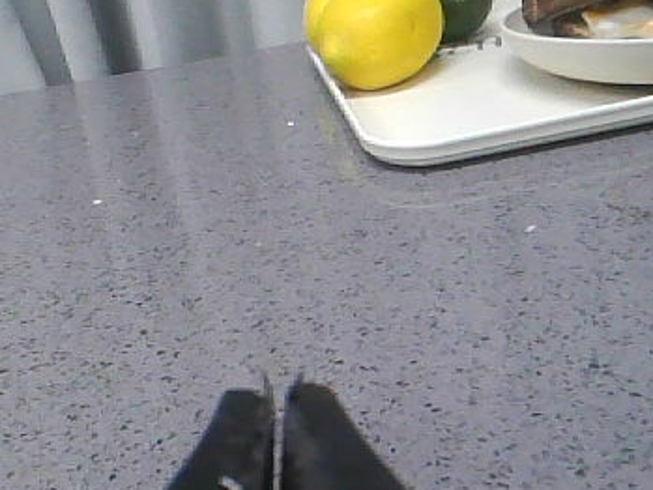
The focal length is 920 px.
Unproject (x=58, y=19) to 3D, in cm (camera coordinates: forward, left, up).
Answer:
(68.1, 20.2, 17.0)

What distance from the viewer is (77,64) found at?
27.42 inches

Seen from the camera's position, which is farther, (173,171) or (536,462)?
(173,171)

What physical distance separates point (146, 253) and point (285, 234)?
2.33 inches

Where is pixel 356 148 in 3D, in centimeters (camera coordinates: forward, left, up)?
(46.1, -1.5, 4.8)

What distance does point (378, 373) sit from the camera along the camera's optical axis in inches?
10.88

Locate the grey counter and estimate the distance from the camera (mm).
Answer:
(47, 296), 358 mm

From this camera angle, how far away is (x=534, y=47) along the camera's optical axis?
0.460 m

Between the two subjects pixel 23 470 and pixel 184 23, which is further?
pixel 184 23

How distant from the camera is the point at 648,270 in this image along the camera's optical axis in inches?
12.16

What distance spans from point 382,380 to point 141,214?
0.193 metres

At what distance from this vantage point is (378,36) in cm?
50.3

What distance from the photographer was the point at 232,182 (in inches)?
17.49

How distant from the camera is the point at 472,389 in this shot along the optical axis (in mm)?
263

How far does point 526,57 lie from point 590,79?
1.50 inches

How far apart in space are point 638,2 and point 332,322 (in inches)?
10.96

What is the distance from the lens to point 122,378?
0.962 feet

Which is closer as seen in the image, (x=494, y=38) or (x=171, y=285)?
(x=171, y=285)
